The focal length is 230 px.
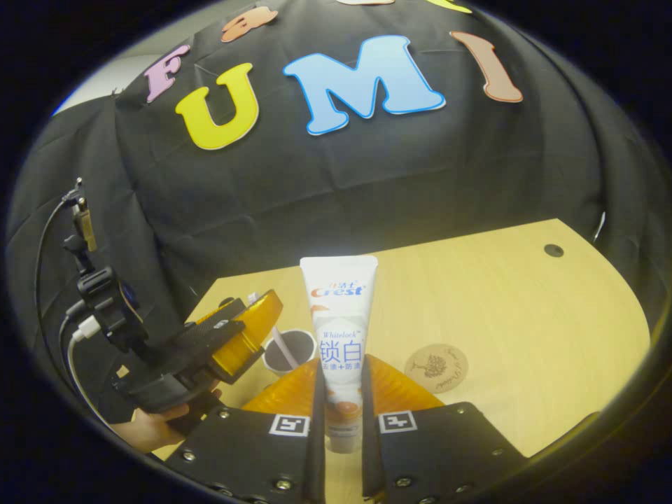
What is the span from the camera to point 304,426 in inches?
2.33

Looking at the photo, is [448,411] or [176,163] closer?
[448,411]

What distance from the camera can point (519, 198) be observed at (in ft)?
1.50

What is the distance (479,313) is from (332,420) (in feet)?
1.05

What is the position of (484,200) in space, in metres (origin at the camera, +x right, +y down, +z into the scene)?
(0.395, -0.159, 0.492)

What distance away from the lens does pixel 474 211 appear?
0.52m

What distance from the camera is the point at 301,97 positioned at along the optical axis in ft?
1.50

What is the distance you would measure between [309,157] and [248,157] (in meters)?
0.19

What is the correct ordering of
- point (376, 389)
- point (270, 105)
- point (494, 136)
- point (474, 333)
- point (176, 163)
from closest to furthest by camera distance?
point (376, 389) < point (474, 333) < point (494, 136) < point (270, 105) < point (176, 163)

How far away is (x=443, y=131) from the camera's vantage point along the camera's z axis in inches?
16.47

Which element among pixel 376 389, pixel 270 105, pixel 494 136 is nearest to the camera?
pixel 376 389

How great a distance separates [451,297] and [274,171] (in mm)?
574

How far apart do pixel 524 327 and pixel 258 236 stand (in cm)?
75.2

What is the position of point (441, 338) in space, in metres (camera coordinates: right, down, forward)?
(0.167, 0.155, 0.305)

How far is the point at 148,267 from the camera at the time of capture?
24.52 inches

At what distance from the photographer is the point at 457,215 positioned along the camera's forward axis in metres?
0.54

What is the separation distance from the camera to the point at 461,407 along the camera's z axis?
59mm

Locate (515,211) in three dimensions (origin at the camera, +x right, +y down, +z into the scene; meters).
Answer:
(0.511, -0.136, 0.482)

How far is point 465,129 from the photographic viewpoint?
15.61 inches

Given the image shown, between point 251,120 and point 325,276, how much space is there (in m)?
0.64

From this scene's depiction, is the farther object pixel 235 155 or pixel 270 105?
pixel 235 155

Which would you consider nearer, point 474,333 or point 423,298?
point 474,333

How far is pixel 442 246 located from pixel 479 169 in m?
0.25
